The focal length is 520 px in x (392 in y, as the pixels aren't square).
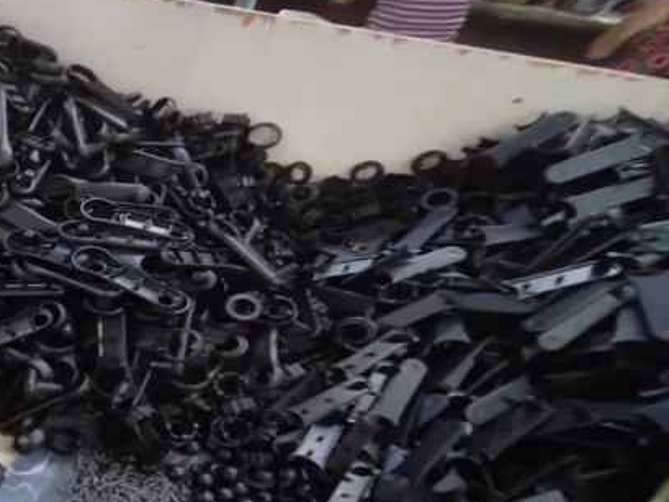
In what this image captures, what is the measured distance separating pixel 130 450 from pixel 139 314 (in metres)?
0.136

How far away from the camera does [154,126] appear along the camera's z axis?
51.2 centimetres

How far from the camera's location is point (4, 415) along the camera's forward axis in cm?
32.0

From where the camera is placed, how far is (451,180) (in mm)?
607

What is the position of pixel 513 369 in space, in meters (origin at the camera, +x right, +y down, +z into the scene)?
(0.121, 0.123, 0.487)

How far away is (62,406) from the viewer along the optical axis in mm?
364

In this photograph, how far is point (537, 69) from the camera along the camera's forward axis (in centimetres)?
56.8

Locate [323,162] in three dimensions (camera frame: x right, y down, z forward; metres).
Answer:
(-0.020, -0.115, 0.603)

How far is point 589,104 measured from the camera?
580 mm

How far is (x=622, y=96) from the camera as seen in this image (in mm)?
581

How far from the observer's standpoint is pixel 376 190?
0.613m

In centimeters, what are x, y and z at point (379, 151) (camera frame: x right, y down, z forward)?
(2.8, -12.1, 60.6)

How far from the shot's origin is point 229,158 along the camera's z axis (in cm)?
54.8
